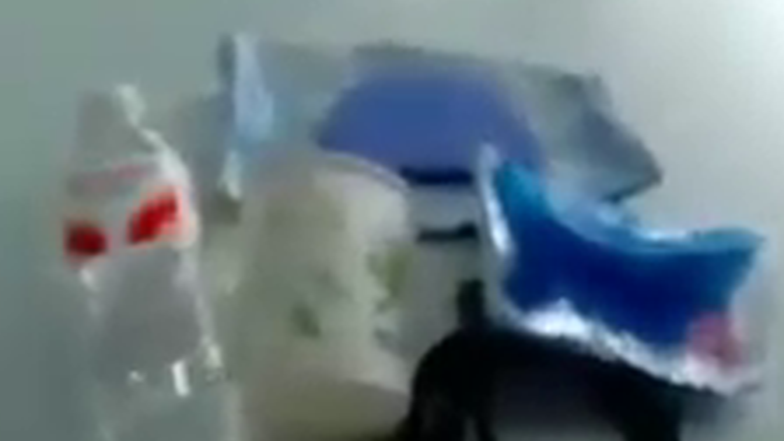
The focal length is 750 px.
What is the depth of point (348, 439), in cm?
25.6
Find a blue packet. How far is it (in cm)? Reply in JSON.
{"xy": [652, 299], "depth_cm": 29.7}
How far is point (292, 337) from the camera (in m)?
0.222
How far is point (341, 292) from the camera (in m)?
0.230
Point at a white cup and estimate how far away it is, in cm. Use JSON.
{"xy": [316, 351], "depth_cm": 22.0}
